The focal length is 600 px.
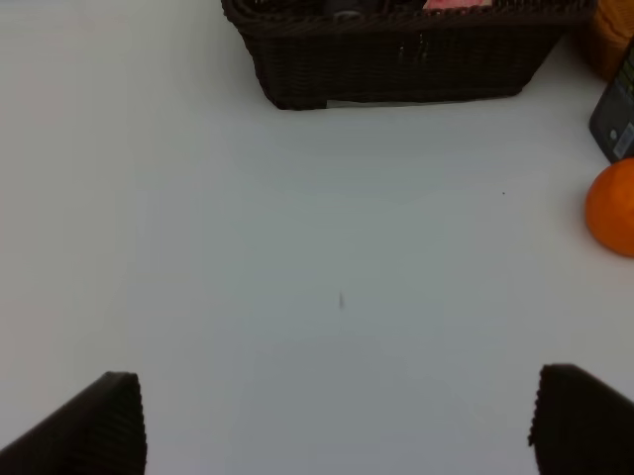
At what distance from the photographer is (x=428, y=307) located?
0.430m

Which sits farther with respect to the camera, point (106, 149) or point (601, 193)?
point (106, 149)

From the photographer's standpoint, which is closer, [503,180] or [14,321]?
[14,321]

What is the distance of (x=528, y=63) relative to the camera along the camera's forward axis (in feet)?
1.712

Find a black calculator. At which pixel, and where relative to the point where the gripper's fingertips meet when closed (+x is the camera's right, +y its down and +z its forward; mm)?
[616, 118], offset (237, -131, 372)

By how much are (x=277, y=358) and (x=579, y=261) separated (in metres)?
0.240

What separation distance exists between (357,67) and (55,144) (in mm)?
258

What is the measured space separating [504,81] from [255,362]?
13.18 inches

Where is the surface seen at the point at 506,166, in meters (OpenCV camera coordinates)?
(0.157, -0.063, 0.513)

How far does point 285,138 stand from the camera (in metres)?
0.520

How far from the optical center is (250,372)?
39.5cm

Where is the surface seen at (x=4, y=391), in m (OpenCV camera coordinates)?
(-0.200, 0.094, 0.381)

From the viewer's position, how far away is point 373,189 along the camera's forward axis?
49.2 centimetres

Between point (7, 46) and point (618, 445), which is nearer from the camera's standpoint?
point (618, 445)

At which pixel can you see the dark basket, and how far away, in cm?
[396, 64], 50.3 cm

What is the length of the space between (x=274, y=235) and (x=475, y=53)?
0.744 ft

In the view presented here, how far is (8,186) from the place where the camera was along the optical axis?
47.5 cm

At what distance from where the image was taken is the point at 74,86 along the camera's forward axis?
1.782 feet

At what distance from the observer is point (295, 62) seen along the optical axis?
0.488 meters
